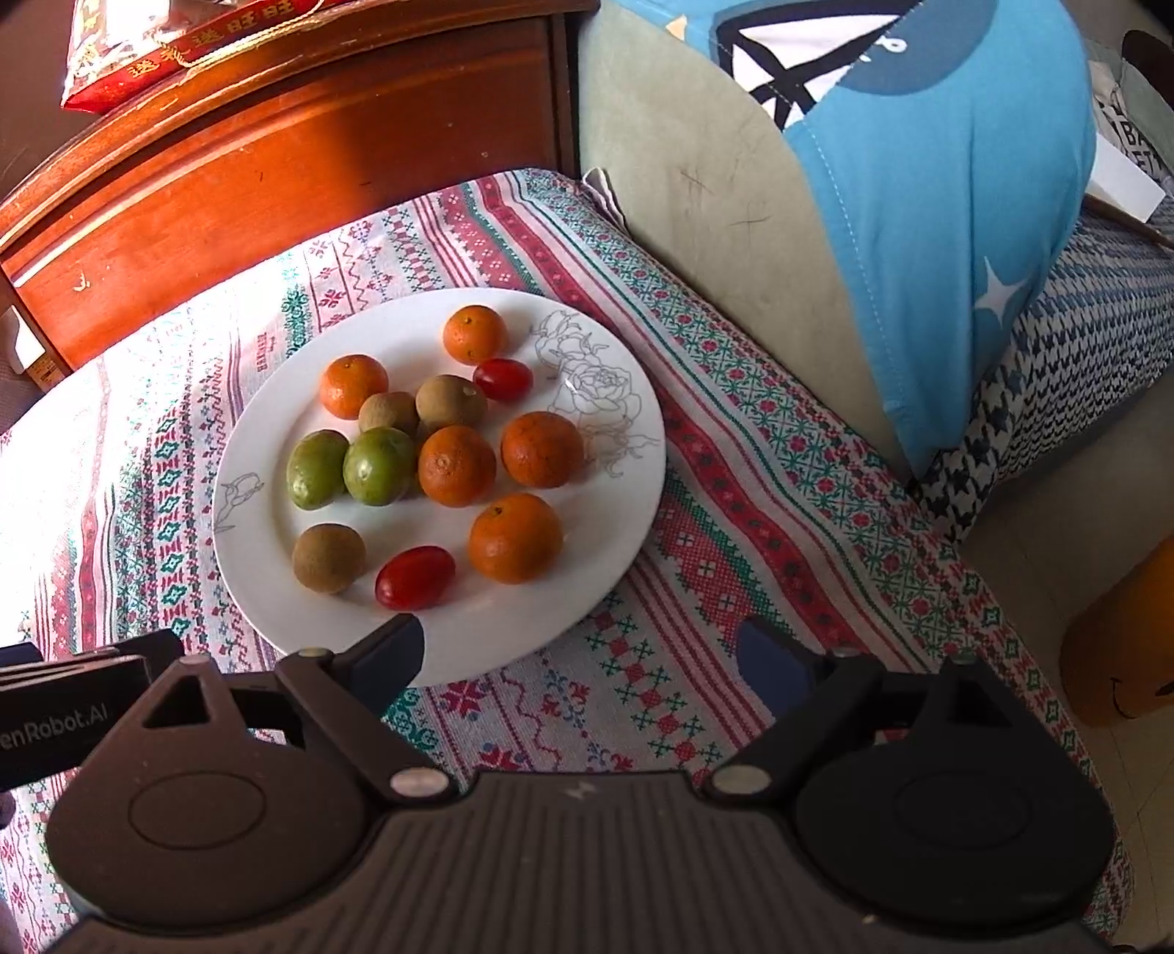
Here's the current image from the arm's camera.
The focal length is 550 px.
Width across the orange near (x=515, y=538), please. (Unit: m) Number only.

0.03

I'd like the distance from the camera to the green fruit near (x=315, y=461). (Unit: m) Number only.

0.20

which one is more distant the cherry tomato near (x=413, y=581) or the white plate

white plate

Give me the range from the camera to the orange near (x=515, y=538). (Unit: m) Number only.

0.18

